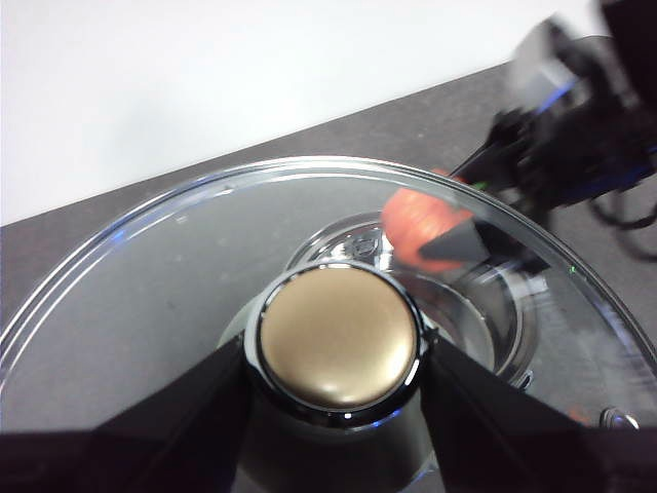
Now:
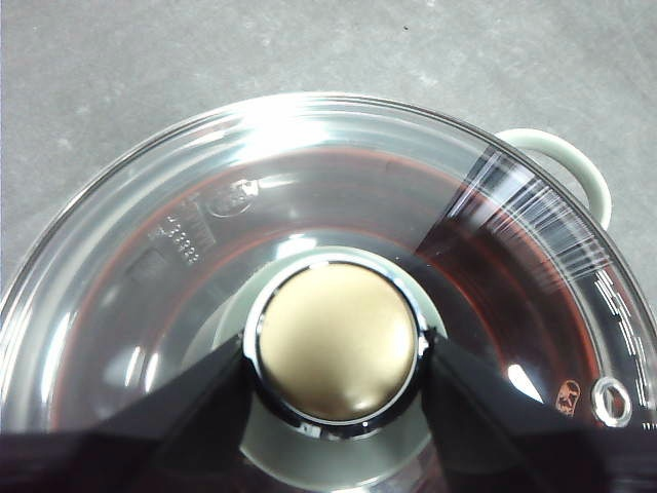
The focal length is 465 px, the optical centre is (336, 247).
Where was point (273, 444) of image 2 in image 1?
moved
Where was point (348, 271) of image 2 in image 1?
moved
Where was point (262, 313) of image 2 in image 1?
moved
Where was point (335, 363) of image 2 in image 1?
moved
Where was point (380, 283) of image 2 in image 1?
moved
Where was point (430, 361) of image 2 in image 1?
on the gripper
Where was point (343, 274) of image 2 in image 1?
moved
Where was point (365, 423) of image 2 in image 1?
moved
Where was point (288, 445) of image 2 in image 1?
moved
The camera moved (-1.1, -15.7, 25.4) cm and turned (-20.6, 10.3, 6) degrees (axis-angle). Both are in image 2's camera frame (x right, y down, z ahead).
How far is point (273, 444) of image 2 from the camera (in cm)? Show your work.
Match in image 1: it moved, so can't triangulate
Depth by eye ≈ 11.1 cm
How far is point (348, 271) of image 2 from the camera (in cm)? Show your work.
Match in image 1: it moved, so can't triangulate
Depth by eye ≈ 11.0 cm
